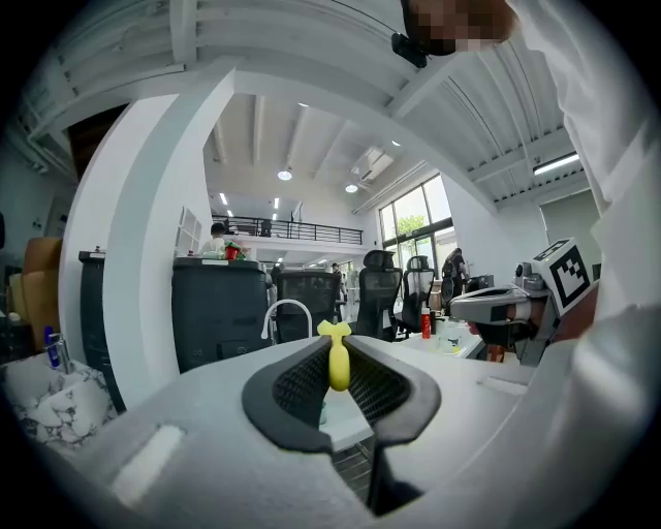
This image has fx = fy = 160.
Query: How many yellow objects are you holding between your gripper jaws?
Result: You can see one yellow object between the jaws.
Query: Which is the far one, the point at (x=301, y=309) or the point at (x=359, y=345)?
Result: the point at (x=301, y=309)
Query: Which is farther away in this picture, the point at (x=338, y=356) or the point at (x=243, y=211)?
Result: the point at (x=243, y=211)
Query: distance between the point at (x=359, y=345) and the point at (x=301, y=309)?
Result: 113 centimeters
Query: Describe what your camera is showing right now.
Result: A fisheye view of a bright, white, high-ceilinged office shows a small yellow object between black gripper jaws, with black office chairs, desks and a railed upper level in the background.
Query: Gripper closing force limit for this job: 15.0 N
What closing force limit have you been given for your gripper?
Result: The gripper closing force limit is 15.0 N.
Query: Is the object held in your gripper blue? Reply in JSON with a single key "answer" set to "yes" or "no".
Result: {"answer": "no"}
